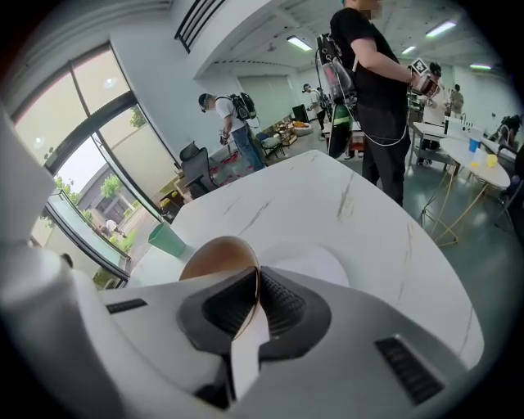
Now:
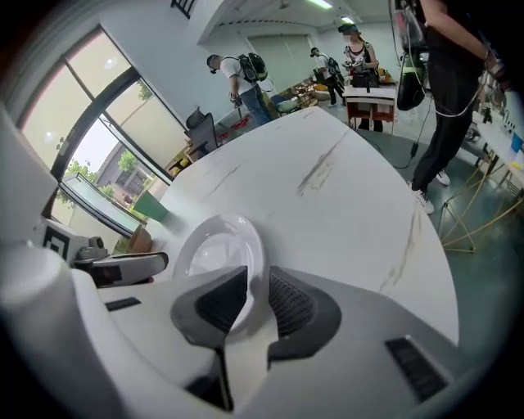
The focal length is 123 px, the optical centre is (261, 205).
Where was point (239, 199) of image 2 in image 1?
[287, 230]
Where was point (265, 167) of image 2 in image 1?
[299, 203]
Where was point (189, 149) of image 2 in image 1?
[180, 181]
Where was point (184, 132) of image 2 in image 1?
[174, 163]
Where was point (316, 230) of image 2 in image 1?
[360, 242]
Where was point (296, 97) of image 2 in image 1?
[278, 134]
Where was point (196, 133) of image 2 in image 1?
[189, 166]
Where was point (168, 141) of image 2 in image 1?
[156, 172]
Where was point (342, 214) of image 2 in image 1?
[371, 229]
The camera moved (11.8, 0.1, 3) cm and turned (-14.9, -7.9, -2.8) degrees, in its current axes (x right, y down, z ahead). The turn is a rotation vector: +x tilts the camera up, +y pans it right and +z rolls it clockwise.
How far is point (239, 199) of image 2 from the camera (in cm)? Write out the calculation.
Match in image 1: (287, 230)
Lens distortion: small
With the camera's turn undone = (287, 230) rotated by (14.9, 7.9, 2.8) degrees = (304, 200)
Shift in x = 304 - 239 = 65 px
Pixels from centre = 304 - 261 = 43 px
Depth = (focal length * move right - pixels from centre * move ahead) / shift = (123 * 11.8 - 43 * 3) / 65 = (1451.4 - 129) / 65 = 1322.4 / 65 = 20.3 cm
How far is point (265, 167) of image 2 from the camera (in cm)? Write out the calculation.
Match in image 1: (299, 203)
Lens distortion: small
With the camera's turn undone = (299, 203) rotated by (14.9, 7.9, 2.8) degrees = (321, 172)
Shift in x = 321 - 265 = 56 px
Pixels from centre = 321 - 261 = 60 px
Depth = (focal length * move right - pixels from centre * move ahead) / shift = (123 * 11.8 - 60 * 3) / 56 = (1451.4 - 180) / 56 = 1271.4 / 56 = 22.7 cm
